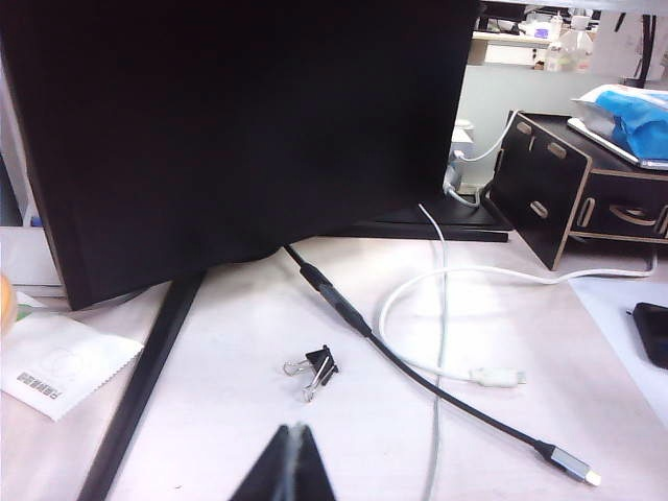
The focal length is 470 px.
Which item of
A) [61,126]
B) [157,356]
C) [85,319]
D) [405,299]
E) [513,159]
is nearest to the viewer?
[61,126]

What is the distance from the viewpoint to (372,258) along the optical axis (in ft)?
1.604

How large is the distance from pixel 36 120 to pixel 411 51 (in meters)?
0.280

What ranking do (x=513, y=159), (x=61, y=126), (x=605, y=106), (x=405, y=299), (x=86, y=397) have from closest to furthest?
(x=61, y=126) < (x=86, y=397) < (x=405, y=299) < (x=605, y=106) < (x=513, y=159)

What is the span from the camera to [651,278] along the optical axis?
0.495 m

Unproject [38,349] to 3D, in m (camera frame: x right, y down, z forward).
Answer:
(-0.207, 0.066, 0.323)

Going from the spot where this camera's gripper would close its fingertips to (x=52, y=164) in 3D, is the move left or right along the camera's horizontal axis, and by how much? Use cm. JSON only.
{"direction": "left", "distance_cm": 14.7}

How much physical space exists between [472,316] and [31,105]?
0.344 metres

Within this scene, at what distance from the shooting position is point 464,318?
407 mm

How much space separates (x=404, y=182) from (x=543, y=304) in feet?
0.570

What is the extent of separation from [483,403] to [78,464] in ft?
0.814

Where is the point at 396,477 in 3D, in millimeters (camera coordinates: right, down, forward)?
(30, 127, 268)

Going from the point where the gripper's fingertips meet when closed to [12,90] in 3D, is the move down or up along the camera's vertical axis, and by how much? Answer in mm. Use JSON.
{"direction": "up", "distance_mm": 117}

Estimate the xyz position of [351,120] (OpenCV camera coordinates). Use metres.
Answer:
(0.007, -0.108, 0.388)

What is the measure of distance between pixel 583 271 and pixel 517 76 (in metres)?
0.279

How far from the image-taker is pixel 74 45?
9.42 inches

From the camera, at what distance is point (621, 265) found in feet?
1.687

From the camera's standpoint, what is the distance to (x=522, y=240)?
0.552m

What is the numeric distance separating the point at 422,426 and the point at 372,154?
0.769 feet

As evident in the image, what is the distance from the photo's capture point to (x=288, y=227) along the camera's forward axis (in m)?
0.401

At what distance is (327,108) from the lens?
14.42 inches

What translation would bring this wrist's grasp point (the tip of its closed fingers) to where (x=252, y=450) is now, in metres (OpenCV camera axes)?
(-0.044, 0.078, 0.182)

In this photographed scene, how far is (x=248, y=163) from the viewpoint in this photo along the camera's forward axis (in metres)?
0.342

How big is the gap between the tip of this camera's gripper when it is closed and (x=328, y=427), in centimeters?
21.3

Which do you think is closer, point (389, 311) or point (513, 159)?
point (389, 311)

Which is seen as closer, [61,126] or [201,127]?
[61,126]
